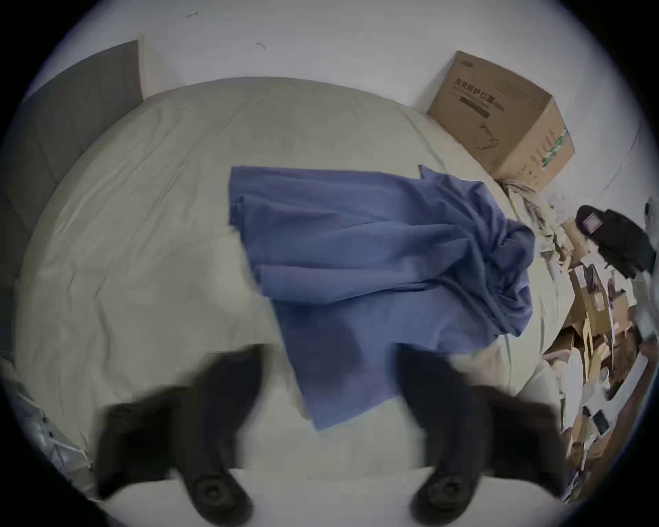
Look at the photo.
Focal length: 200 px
Input: closer to camera: the point at 240,134 or the point at 353,405?
Output: point at 353,405
Input: please estimate depth for the point at 166,179
Use cm. Number only.
Output: 18.2
Input: Estimate depth: the point at 237,281. Use cm. Number only.
Output: 15.0
Input: From where this photo was taken, how far away is the point at 420,271? Use cm. Number only.
Output: 18.8
Input: How distant is the point at 353,405 from the point at 420,271? Use cm. Number only.
Output: 14.1
Input: I'd like the distance from the camera to the point at 180,203. Use cm. Number only.
Output: 17.0
Input: From where this photo was taken, how far away is the point at 272,196? Use cm. Number only.
Output: 19.5
Input: Give an estimate of the distance between the point at 272,196 and the point at 240,134. Use cm. Number only.
Output: 18.1
